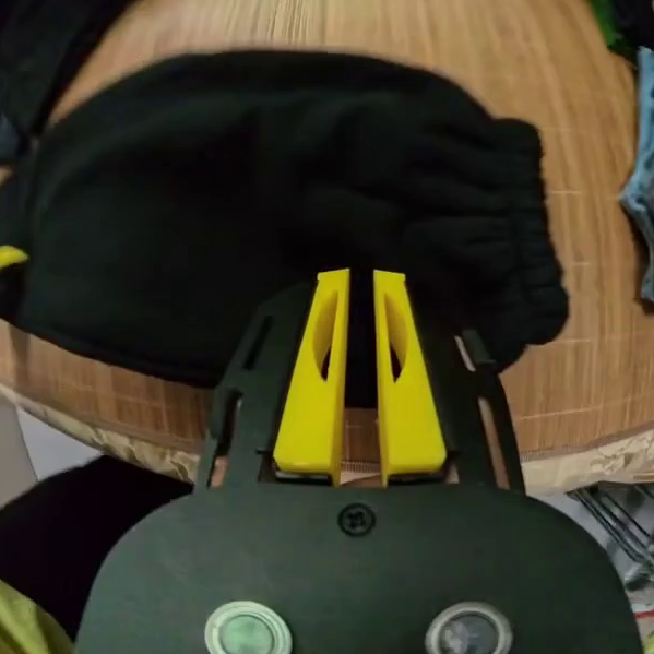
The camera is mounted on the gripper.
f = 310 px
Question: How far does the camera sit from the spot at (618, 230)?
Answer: 180 millimeters

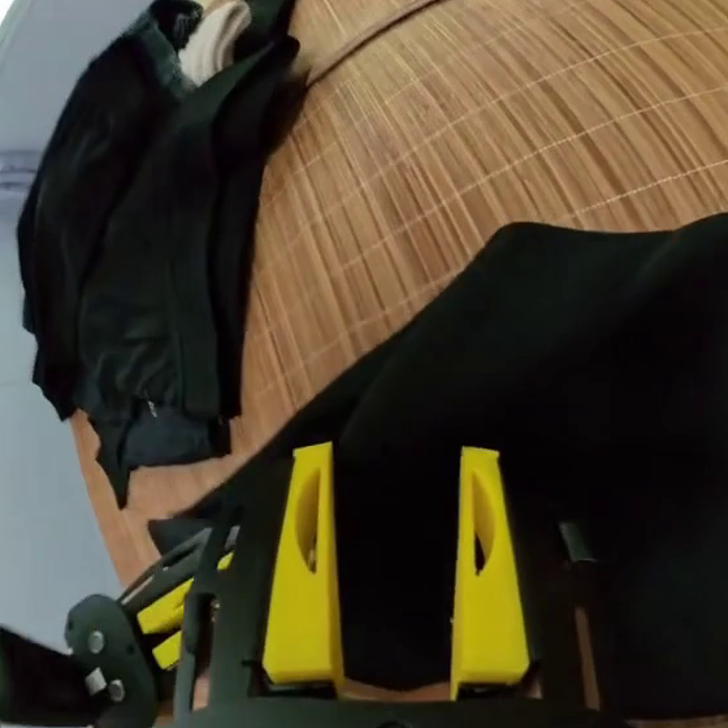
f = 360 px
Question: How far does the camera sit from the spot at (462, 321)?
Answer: 179 millimeters

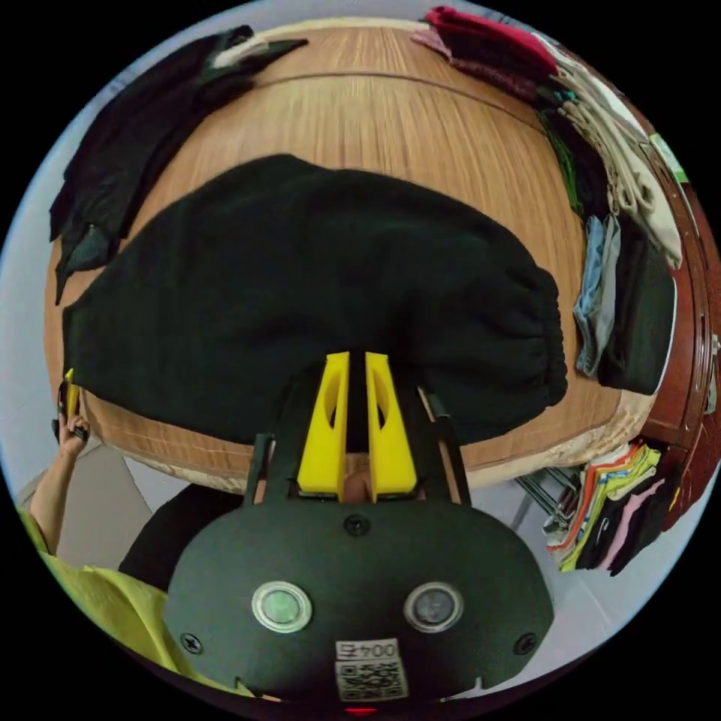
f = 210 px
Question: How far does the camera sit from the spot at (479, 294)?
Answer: 168 millimeters

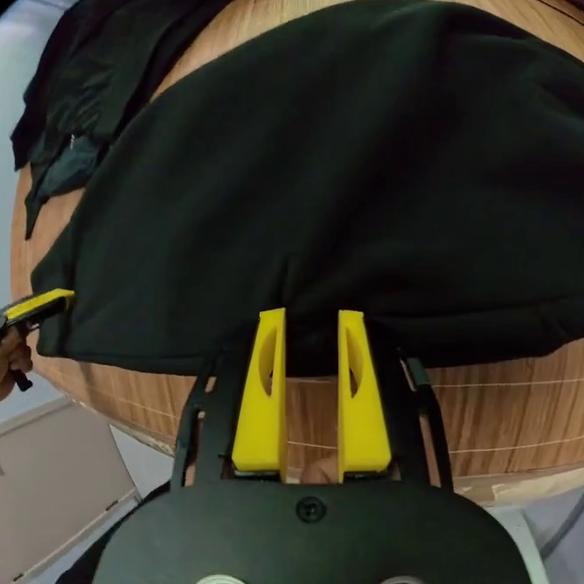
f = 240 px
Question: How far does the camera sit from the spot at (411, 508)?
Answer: 35 millimeters

